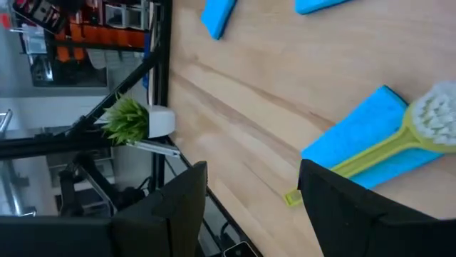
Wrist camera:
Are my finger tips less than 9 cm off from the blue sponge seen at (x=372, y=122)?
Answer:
no
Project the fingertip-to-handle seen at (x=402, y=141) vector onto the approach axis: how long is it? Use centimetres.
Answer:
about 4.8 cm
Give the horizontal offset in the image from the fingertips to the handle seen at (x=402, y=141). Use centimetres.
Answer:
10.8 cm to the right
